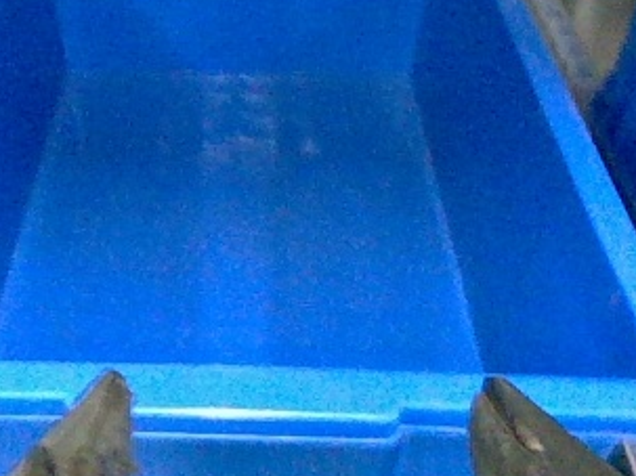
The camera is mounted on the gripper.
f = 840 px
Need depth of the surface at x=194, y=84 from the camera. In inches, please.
29.9 inches
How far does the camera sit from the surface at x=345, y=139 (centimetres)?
70.7 centimetres
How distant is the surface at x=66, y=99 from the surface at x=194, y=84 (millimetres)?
117 millimetres
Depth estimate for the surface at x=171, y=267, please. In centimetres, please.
58.1 centimetres
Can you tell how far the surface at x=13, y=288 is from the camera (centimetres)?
55.6 centimetres
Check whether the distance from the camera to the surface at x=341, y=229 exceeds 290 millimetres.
yes
